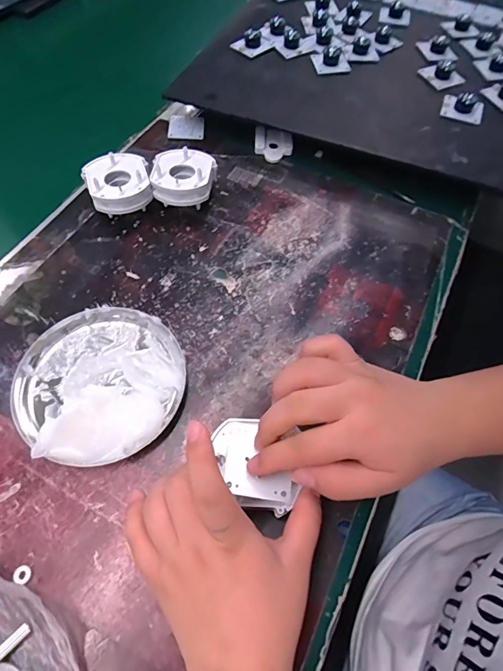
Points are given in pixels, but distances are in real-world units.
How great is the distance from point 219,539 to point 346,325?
0.688 ft

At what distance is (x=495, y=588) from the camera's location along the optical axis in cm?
23.8

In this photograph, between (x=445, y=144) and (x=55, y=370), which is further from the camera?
(x=445, y=144)

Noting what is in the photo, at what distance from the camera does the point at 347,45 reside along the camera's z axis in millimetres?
520

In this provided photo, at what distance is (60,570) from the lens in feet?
0.853

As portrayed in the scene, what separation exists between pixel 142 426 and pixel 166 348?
73mm

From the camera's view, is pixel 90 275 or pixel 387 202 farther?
pixel 387 202

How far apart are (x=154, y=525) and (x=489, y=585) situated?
206 mm

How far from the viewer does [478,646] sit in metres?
0.224

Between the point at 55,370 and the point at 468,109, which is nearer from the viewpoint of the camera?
the point at 55,370

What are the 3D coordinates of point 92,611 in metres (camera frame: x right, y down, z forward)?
(-0.099, 0.173, 0.250)

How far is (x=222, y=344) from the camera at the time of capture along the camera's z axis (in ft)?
1.126

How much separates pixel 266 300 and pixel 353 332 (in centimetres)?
8.3

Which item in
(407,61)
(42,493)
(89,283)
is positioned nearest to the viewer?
(42,493)

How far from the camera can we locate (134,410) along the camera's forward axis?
29.5cm

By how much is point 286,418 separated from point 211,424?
95 millimetres

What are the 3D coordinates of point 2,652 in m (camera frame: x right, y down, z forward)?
(-0.145, 0.184, 0.232)

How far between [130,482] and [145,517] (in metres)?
0.058

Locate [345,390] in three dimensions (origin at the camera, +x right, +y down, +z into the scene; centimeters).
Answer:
(5.4, 3.2, 23.1)

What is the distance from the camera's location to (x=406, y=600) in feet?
1.110

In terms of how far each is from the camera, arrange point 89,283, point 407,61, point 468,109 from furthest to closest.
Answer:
1. point 407,61
2. point 468,109
3. point 89,283

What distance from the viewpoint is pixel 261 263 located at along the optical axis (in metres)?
0.387

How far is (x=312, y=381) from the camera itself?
0.237 meters
